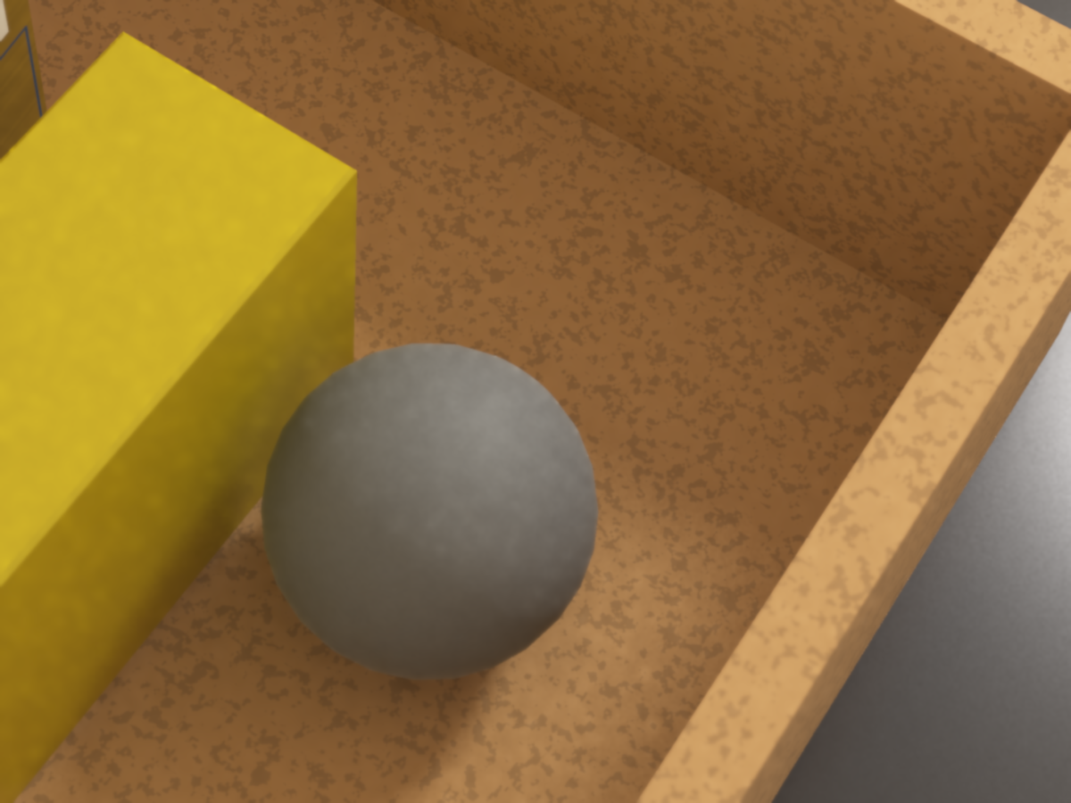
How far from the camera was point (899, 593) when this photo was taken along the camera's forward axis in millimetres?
423

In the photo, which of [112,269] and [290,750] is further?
[290,750]

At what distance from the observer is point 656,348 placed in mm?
440

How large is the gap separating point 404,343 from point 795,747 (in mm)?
105

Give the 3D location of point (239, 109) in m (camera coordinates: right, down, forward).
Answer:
(-0.045, -0.044, 0.377)

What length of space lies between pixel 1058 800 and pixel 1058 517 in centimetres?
5.2

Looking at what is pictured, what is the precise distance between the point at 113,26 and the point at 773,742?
0.689 feet

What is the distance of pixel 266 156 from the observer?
37.3cm

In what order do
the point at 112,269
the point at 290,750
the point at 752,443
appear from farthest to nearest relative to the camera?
the point at 752,443, the point at 290,750, the point at 112,269

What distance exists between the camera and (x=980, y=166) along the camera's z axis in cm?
41.0

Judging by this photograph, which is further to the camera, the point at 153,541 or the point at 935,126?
the point at 935,126

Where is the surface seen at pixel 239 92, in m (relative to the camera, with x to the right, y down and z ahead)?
(-0.055, -0.057, 0.460)

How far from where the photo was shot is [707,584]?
41.9 centimetres

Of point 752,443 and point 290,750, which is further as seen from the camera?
point 752,443

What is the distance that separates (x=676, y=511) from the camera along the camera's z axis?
16.74 inches

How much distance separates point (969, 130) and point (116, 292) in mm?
141

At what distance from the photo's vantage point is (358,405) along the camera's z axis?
375 mm

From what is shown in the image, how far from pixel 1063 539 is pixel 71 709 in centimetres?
17.1

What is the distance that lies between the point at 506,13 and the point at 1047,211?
0.121 m

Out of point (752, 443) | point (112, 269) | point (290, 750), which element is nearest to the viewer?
point (112, 269)

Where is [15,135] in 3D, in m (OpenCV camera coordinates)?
(-0.088, -0.045, 0.421)

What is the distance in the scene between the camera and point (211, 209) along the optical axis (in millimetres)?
368

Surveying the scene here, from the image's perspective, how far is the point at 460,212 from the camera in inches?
17.76
